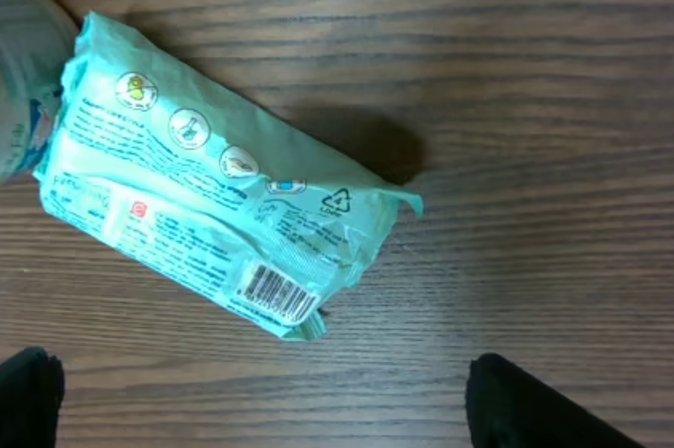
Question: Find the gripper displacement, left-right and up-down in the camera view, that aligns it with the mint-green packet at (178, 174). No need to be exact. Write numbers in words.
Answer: Left thirty-one millimetres and up six millimetres.

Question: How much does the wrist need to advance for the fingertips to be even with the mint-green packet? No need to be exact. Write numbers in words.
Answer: Eighty-one millimetres.

